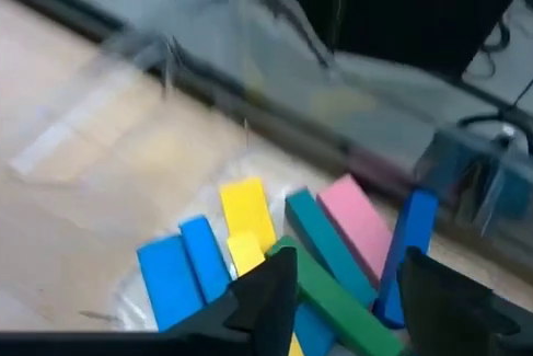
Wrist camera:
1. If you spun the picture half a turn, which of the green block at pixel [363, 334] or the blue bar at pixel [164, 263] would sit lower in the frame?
The blue bar
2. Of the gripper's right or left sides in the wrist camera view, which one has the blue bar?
Left
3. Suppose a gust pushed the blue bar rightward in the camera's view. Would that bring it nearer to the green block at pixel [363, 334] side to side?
Yes
